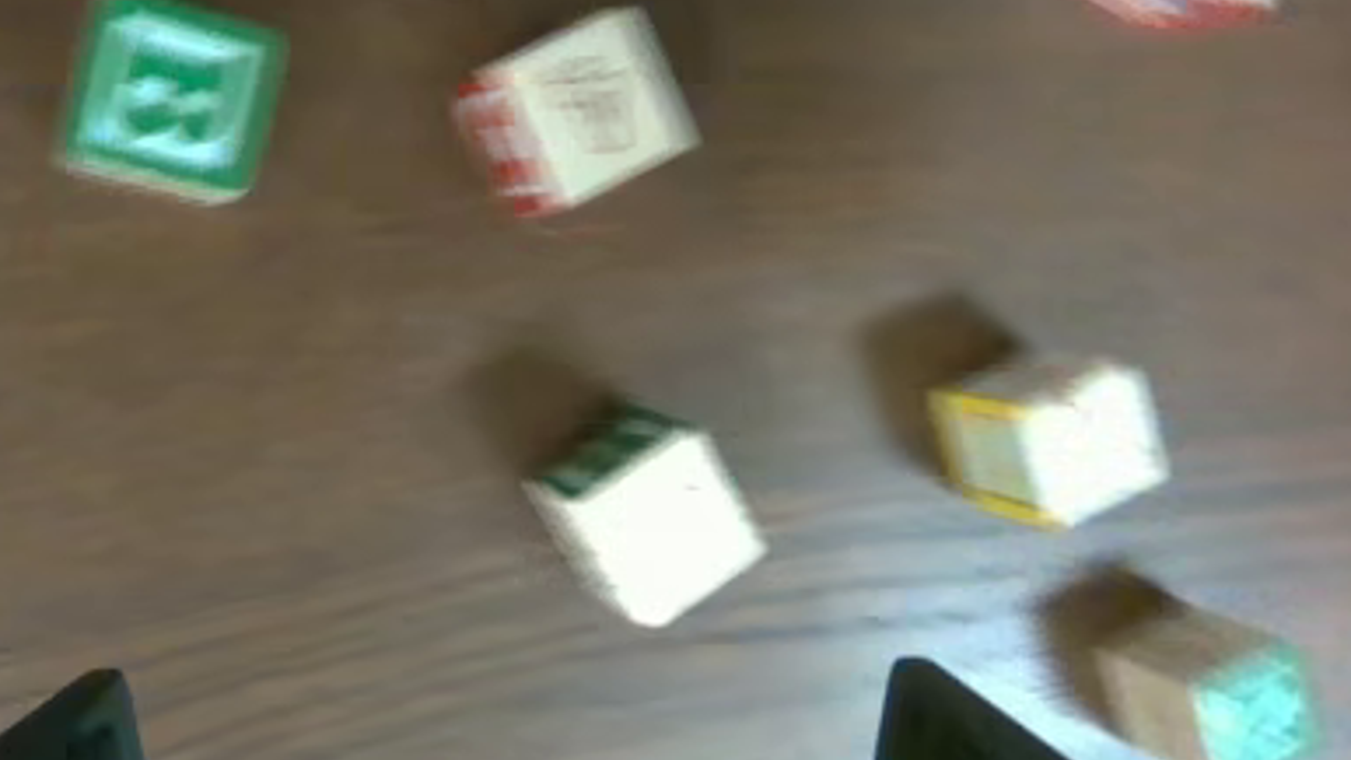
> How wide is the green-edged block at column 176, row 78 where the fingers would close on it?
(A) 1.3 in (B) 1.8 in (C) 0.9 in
A
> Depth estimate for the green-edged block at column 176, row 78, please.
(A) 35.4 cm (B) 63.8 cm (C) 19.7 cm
C
